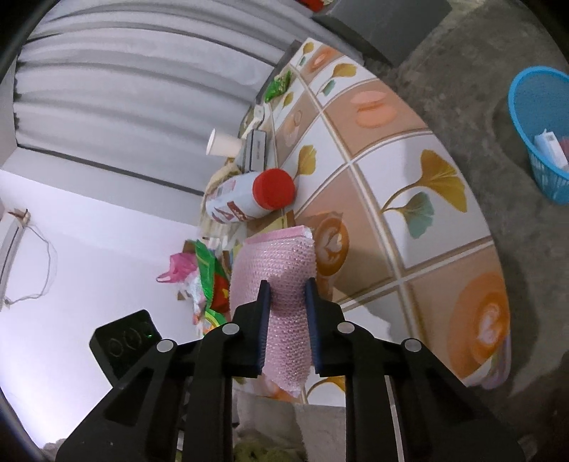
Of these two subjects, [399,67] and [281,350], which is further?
[399,67]

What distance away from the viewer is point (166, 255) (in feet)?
5.066

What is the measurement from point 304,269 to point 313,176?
10.8 centimetres

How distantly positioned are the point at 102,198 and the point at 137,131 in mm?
550

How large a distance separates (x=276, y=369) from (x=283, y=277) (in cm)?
5.8

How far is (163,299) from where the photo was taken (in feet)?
4.866

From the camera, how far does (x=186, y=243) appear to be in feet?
4.676

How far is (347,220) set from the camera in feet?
0.502

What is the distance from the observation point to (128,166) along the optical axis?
126.0cm

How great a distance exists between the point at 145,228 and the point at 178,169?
482 millimetres

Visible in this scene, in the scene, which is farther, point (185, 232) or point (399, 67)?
point (185, 232)

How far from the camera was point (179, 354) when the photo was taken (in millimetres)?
65

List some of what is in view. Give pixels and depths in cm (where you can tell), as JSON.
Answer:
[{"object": "patterned table", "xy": [409, 171], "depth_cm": 12.2}, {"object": "pink bubble-wrap pouch", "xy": [277, 263], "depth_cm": 12.6}, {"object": "blue mesh bin", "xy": [538, 129]}]

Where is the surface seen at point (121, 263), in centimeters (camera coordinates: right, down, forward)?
(-134.8, 25.2, 137.4)

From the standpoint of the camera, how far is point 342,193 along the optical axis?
0.163 metres

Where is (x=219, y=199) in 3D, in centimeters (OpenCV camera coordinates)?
(-8.5, -4.1, 25.7)

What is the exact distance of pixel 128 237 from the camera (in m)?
1.338

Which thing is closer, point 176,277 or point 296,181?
point 296,181
